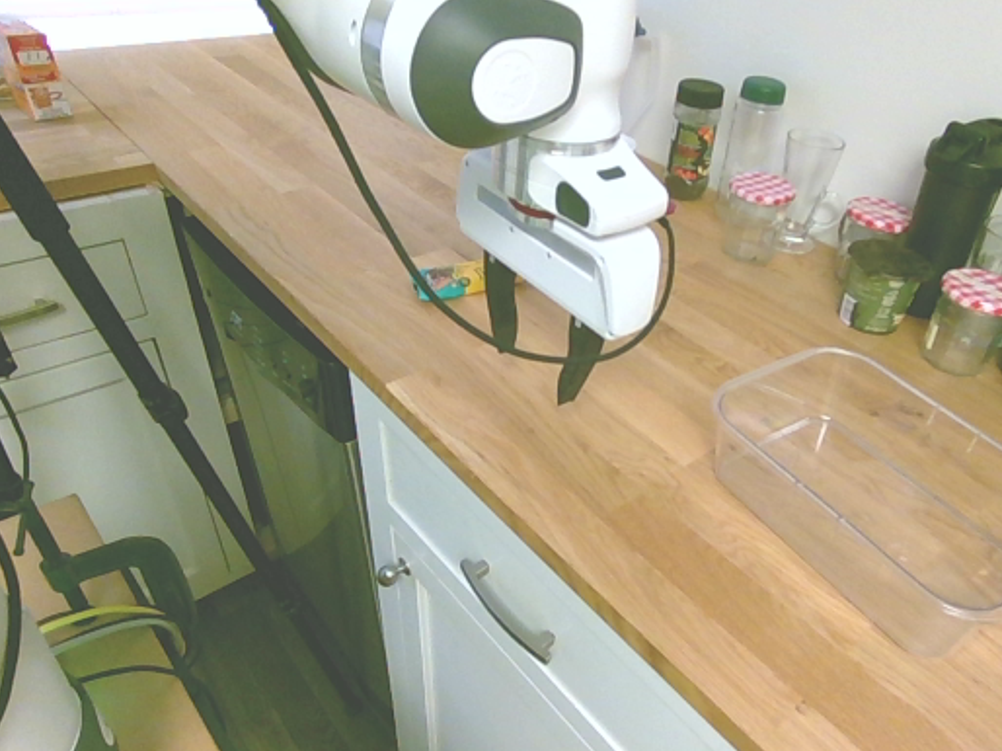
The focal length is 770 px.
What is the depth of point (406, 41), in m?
0.40
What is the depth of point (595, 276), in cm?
52.9
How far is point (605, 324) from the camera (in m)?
0.54
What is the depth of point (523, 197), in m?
0.52
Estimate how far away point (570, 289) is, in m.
0.56
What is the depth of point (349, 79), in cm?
44.9
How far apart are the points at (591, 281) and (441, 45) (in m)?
0.19
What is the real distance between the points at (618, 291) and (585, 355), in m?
0.10
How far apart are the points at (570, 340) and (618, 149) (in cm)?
14.6
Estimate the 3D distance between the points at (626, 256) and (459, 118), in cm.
14.5
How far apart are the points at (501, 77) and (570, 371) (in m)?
0.25
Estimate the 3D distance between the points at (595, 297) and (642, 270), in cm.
4.0
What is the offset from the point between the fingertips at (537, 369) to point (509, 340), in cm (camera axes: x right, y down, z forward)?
-2.5, -2.6, 1.6
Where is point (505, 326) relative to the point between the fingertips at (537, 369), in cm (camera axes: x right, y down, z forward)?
-2.7, -3.7, 0.4
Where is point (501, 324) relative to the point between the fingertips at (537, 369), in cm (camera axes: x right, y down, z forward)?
-3.0, -3.8, -0.1
